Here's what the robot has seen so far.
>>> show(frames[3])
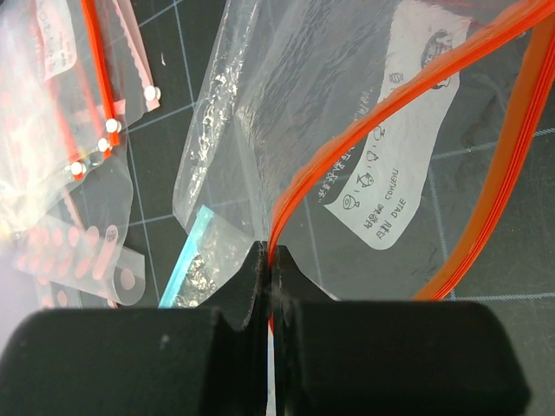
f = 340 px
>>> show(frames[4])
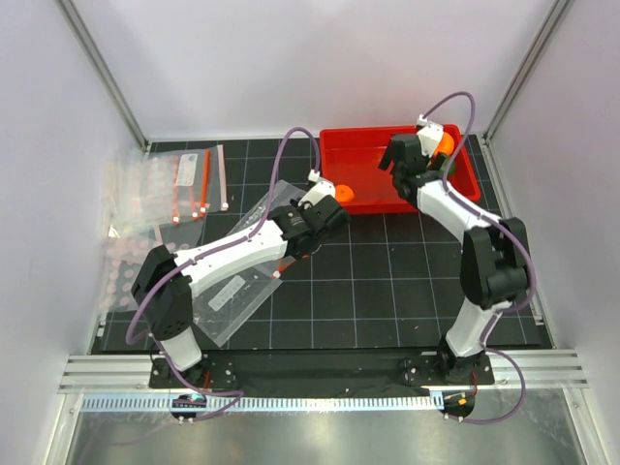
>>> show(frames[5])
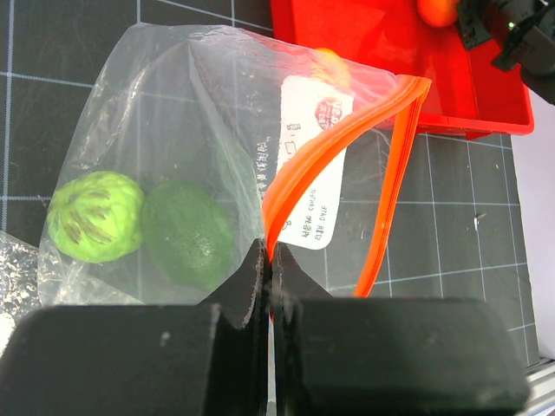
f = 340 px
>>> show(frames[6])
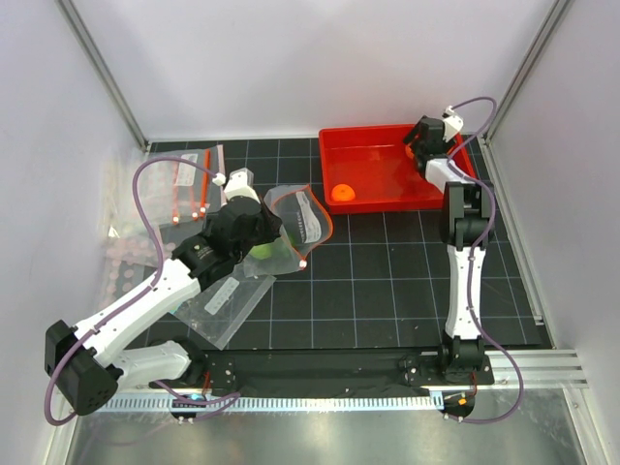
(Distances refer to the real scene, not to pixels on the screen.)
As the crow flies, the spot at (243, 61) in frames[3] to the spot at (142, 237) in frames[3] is 0.23 m.
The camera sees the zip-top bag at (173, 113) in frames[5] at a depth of 0.34 m.
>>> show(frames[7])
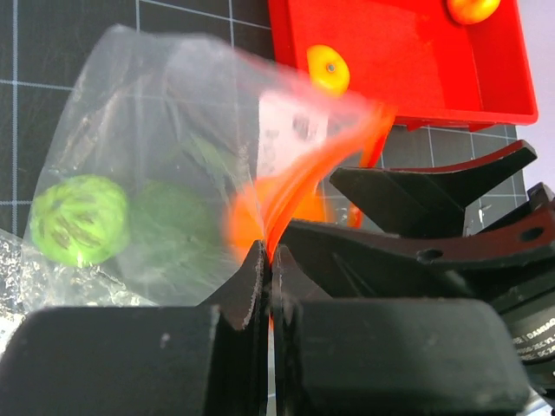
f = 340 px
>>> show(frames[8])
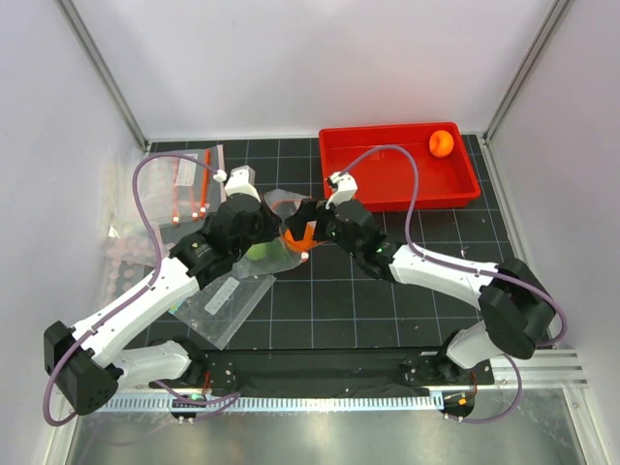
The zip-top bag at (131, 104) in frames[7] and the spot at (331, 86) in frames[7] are 0.21 m apart.
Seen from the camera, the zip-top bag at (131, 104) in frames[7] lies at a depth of 0.34 m.
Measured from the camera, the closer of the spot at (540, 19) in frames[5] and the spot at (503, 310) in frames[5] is the spot at (540, 19) in frames[5].
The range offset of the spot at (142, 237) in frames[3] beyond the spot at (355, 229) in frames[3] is 0.12 m.
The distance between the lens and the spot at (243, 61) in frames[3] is 0.31 m.
